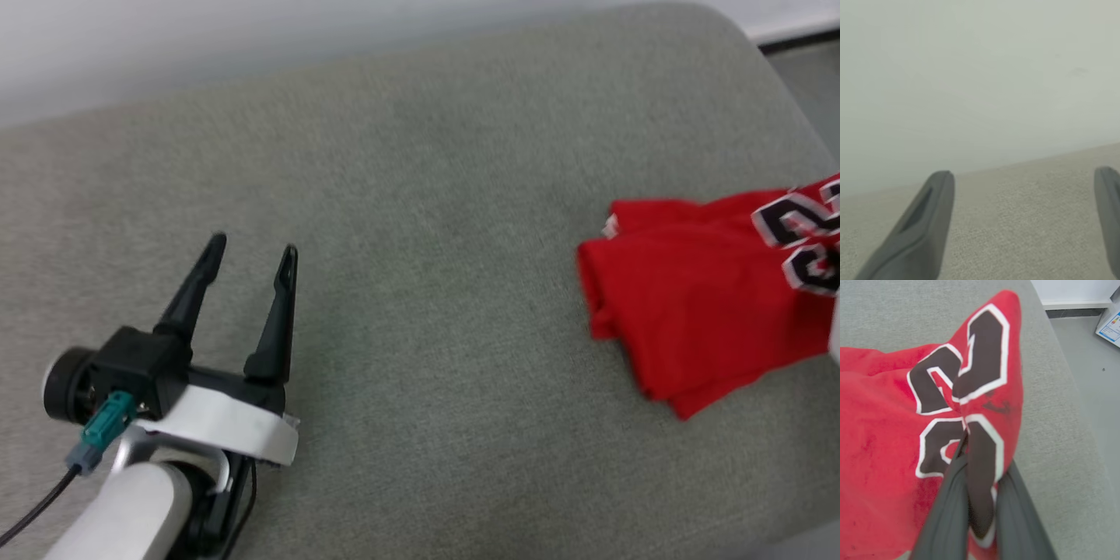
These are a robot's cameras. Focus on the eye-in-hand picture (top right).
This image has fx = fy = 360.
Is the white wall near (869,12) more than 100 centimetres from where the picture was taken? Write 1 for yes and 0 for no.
0

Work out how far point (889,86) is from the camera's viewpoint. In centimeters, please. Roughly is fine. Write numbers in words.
fifty-three centimetres

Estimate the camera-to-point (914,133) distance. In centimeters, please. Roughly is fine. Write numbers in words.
fifty-seven centimetres

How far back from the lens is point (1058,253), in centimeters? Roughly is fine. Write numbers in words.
thirty centimetres

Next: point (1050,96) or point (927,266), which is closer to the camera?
point (927,266)

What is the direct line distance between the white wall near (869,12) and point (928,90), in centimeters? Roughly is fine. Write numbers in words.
thirteen centimetres

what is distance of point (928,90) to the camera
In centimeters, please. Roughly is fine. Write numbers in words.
fifty-five centimetres

